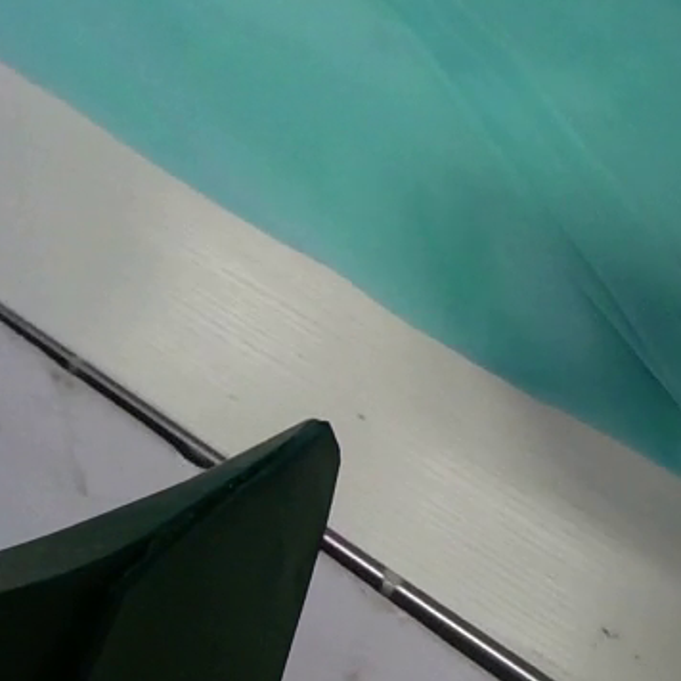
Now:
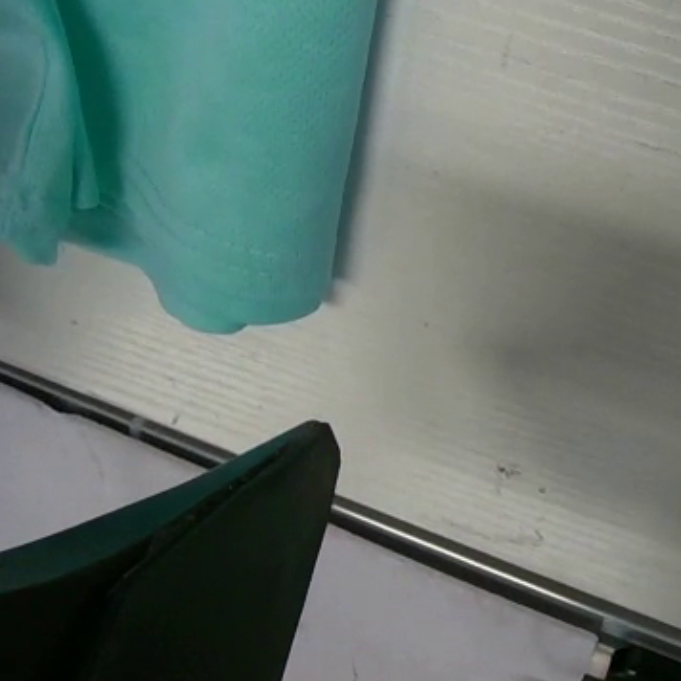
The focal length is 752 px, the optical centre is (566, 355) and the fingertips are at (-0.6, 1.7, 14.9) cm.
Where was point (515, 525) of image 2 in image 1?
[601, 675]
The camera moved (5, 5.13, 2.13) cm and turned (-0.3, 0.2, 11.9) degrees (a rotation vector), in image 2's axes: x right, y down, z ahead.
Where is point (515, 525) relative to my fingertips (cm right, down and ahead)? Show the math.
Same point in image 1: (601, 675)
Lens distortion: small
Without the rotation = (601, 675) rotated by (0.3, -0.2, -11.9) degrees = (663, 657)
Shift in x = 663 - 515 = 148 px
Pixels from centre = 663 - 566 = 97 px
Depth = (focal length * move right - pixels from centre * move ahead) / shift = (752 * 5 - 97 * 2.13) / 148 = (3760 - 206.61) / 148 = 3553.39 / 148 = 24.0 cm
Right of the camera = (x - centre x) * depth / focal length = (515 - 566) * 24.0 / 752 = -1.6 cm
Down from the camera = (y - centre y) * depth / focal length = (525 - 355) * 24.0 / 752 = 5.4 cm
Offset = (right, down, depth) - fingertips = (-1.6, 5.4, 24.0) - (-0.6, 1.7, 14.9) = (-1.0, 3.7, 9.1) cm
Between the fingers? no
